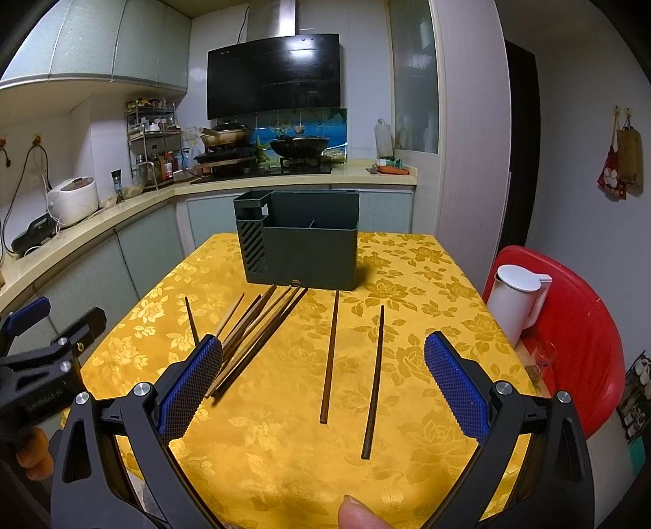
### From the camera, how far is the spot at (450, 207)? [cm]
~81.5 centimeters

### What depth does the camera see the spot at (333, 92) at? [cm]
~121.2 centimeters

### What is the distance between the camera and the spot at (285, 364)? [cm]
~29.3 centimeters

### What's the distance from my viewpoint to the spot at (296, 118)? [cm]
~140.1 centimeters

### Quick one: the spot at (331, 205) or the spot at (466, 420), which is farther out from the camera?
the spot at (331, 205)

### What's the depth to the spot at (139, 297)? [cm]
~86.0 centimeters

